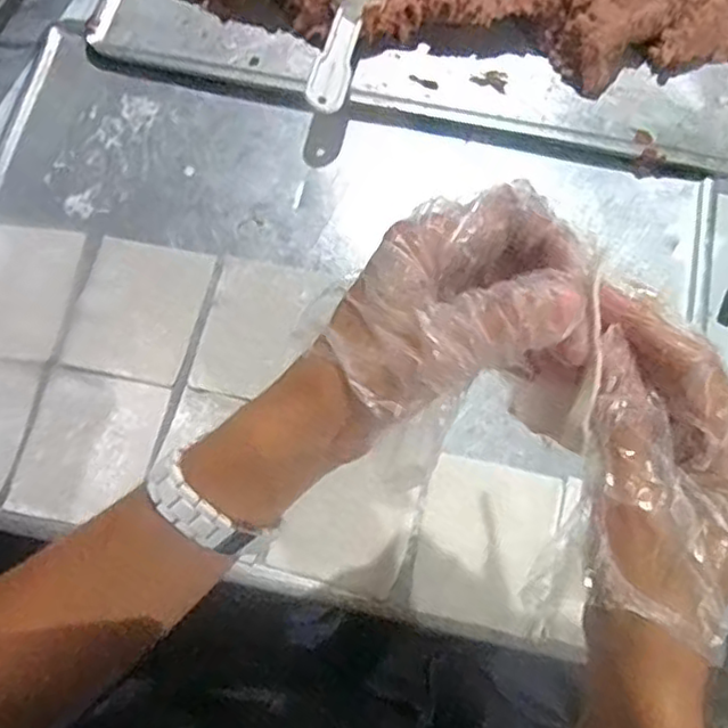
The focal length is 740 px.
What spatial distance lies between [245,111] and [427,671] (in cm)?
38.8

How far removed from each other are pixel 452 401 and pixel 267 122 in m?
0.226

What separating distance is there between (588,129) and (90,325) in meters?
0.335

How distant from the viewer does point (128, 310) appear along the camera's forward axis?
0.455 metres

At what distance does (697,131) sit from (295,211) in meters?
0.262

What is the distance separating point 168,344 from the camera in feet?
1.468

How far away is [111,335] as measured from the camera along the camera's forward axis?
44.9 cm

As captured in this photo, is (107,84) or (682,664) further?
(107,84)

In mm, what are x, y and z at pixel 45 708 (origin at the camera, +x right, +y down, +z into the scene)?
(-124, 133, 296)

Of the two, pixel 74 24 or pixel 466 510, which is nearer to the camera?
pixel 466 510

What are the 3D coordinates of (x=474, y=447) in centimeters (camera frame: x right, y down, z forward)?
(6.3, 4.7, 42.1)

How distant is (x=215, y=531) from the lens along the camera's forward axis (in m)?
0.276

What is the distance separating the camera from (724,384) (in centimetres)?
23.9

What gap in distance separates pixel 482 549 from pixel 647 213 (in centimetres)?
23.0

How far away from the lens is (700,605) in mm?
231

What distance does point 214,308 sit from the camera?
0.453 m

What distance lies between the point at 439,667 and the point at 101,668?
25.0cm

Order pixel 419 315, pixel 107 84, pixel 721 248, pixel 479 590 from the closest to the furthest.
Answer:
pixel 419 315
pixel 479 590
pixel 721 248
pixel 107 84

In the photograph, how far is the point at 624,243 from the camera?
0.452 metres

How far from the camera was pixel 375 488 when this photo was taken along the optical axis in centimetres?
41.4

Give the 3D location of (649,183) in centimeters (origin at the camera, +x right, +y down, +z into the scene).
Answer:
(18.0, -11.4, 45.6)

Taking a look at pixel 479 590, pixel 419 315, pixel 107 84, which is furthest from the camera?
pixel 107 84
